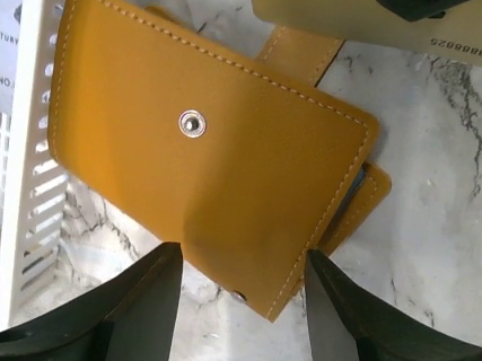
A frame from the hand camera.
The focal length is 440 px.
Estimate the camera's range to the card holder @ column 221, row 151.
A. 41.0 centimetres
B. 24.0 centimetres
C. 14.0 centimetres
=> C
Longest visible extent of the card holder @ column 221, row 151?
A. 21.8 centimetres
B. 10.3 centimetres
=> B
